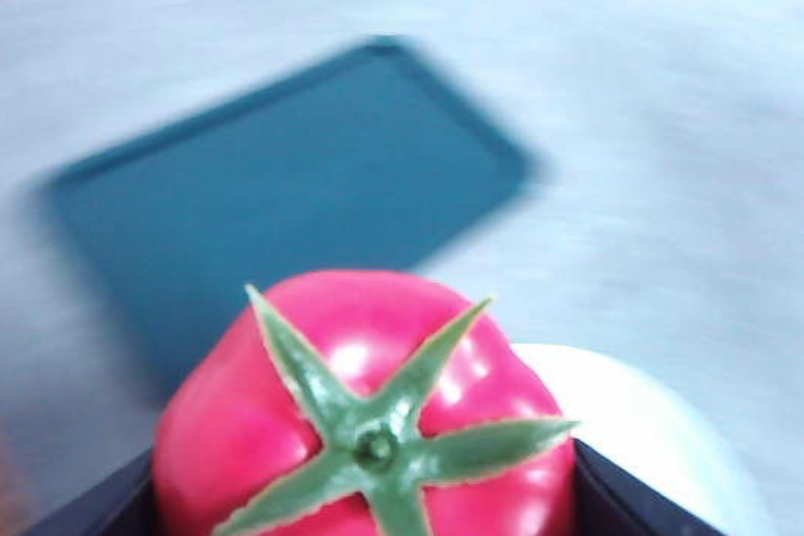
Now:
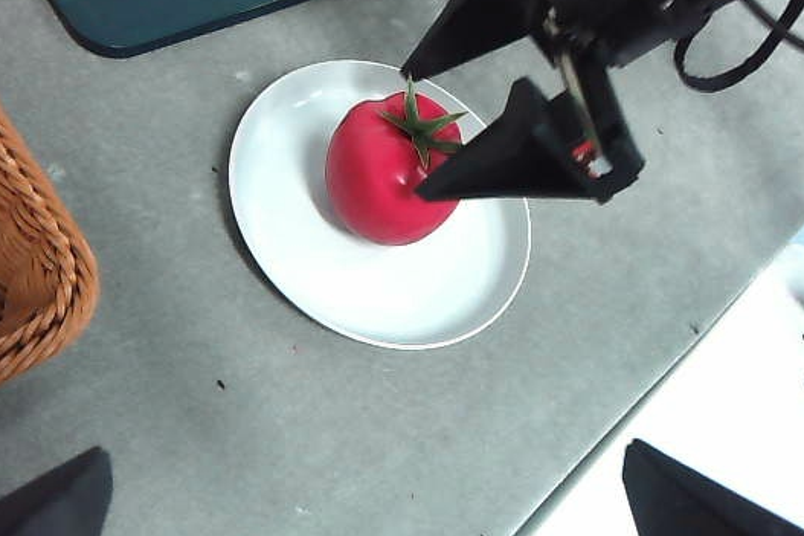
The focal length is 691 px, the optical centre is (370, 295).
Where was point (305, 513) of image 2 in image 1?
out of view
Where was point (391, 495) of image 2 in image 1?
out of view
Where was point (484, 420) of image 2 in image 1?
out of view
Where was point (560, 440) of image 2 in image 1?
out of view
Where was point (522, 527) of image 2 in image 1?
out of view
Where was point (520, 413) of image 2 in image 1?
out of view
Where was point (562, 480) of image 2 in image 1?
out of view
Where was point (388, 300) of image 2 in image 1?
out of view
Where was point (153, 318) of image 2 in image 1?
out of view
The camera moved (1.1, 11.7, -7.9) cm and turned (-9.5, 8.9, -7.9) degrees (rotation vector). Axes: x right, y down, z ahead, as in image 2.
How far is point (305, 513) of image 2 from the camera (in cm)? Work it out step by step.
Same point in image 1: out of view, so can't triangulate
Depth by eye ≈ 33.7 cm
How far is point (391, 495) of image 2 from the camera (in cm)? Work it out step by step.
Same point in image 1: out of view, so can't triangulate
Depth by eye ≈ 35.6 cm
